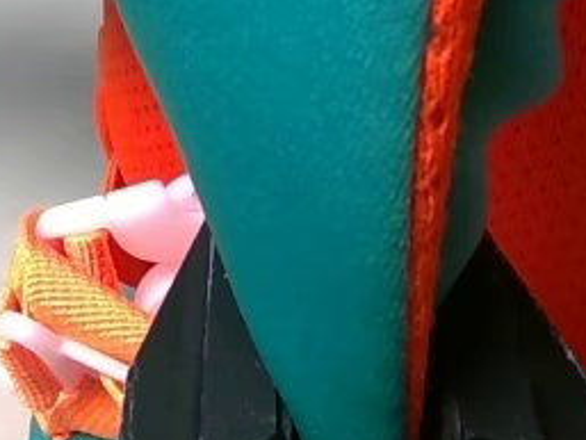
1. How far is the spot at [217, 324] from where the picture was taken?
8.9 centimeters
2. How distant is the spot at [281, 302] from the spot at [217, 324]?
1.3 centimeters
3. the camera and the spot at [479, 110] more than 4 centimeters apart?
Yes
